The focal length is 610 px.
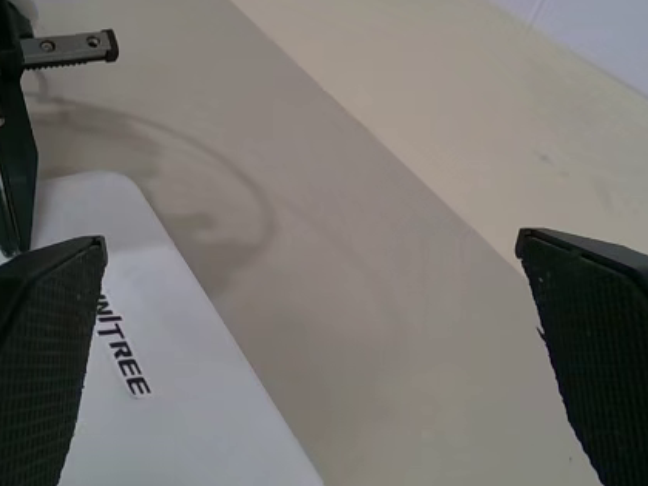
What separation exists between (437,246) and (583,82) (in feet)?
1.367

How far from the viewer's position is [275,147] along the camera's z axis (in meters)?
0.397

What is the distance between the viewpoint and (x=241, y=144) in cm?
38.6

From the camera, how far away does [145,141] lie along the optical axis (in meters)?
0.359

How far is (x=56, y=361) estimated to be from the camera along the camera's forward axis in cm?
7.7

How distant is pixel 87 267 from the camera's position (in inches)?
3.61

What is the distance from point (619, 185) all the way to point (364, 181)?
23.3 centimetres

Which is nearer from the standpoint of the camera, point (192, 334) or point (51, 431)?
point (51, 431)

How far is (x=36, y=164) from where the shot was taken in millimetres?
251

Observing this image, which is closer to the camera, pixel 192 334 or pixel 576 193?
pixel 192 334

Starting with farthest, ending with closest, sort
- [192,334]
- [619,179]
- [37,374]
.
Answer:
1. [619,179]
2. [192,334]
3. [37,374]

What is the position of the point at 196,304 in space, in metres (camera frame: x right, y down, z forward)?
(-0.054, 0.026, 0.257)

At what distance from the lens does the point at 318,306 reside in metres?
0.300

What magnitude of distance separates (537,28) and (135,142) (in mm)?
596

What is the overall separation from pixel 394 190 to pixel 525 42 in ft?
1.406

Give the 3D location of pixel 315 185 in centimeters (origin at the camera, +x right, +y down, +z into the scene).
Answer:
(-0.6, -3.5, 37.8)

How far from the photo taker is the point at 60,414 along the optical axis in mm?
79

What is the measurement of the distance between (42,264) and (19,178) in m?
0.193

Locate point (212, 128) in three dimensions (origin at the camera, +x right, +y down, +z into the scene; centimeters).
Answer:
(-7.3, -7.4, 39.0)

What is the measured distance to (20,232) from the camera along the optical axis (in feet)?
0.805

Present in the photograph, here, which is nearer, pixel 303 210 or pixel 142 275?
pixel 142 275

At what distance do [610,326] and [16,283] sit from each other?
74 millimetres

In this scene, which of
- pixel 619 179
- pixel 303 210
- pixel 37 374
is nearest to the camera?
pixel 37 374
